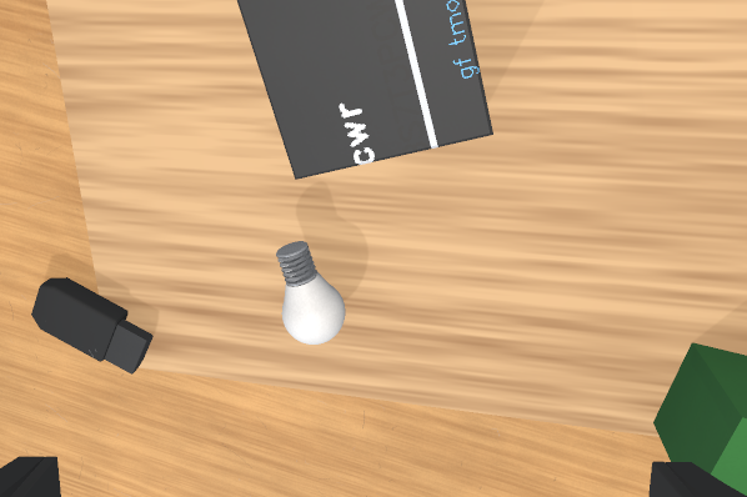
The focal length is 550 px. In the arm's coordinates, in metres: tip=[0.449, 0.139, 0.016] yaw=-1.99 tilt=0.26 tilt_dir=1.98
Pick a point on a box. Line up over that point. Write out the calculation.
Box: pixel (355, 25)
Spot straight below the gripper: (406, 233)
Gap right in the image ~ -0.012 m
Gap up in the image ~ 0.073 m
Image right, in the arm's axes = (cos(yaw), sin(yaw)) = (cos(-1.99), sin(-1.99)) = (-0.407, -0.913)
Image up, in the arm's axes = (-sin(yaw), cos(yaw)) = (0.913, -0.407)
Move = gap right * image right + gap up * image up = -0.012 * (-0.407, -0.913) + 0.073 * (0.913, -0.407) = (0.072, -0.019) m
New position = tip + move = (0.449, 0.139) + (0.072, -0.019) = (0.521, 0.120) m
Length of the move = sqrt(0.072**2 + (-0.019)**2) = 0.074 m
Lined up before moving (within 0.02 m)? 0.074 >= 0.02, so no
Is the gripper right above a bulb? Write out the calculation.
Bulb: pixel (309, 297)
Spot straight below the gripper: (406, 233)
Gap right in the image ~ -0.031 m
Gap up in the image ~ -0.018 m
Image right, in the arm's axes = (cos(yaw), sin(yaw)) = (cos(-1.99), sin(-1.99)) = (-0.407, -0.913)
Image up, in the arm's axes = (-sin(yaw), cos(yaw)) = (0.913, -0.407)
Move = gap right * image right + gap up * image up = -0.031 * (-0.407, -0.913) + (-0.018) * (0.913, -0.407) = (-0.004, 0.036) m
New position = tip + move = (0.449, 0.139) + (-0.004, 0.036) = (0.445, 0.175) m
Length of the move = sqrt((-0.004)**2 + 0.036**2) = 0.036 m
Lined up (within 0.02 m)? 0.036 >= 0.02, so no
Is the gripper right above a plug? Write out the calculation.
Plug: pixel (90, 324)
Spot straight below the gripper: (406, 233)
Gap right in the image ~ -0.126 m
Gap up in the image ~ -0.045 m
Image right, in the arm's axes = (cos(yaw), sin(yaw)) = (cos(-1.99), sin(-1.99)) = (-0.407, -0.913)
Image up, in the arm's axes = (-sin(yaw), cos(yaw)) = (0.913, -0.407)
Move = gap right * image right + gap up * image up = -0.126 * (-0.407, -0.913) + (-0.045) * (0.913, -0.407) = (0.010, 0.133) m
New position = tip + move = (0.449, 0.139) + (0.010, 0.133) = (0.459, 0.272) m
Length of the move = sqrt(0.010**2 + 0.133**2) = 0.133 m
Lined up (within 0.02 m)? 0.133 >= 0.02, so no
